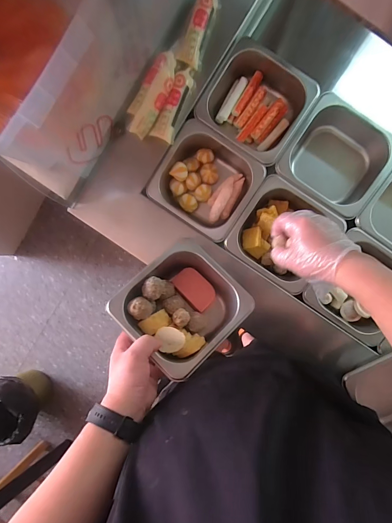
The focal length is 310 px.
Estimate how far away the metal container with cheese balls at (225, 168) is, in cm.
58.9
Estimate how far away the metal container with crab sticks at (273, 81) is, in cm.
57.0
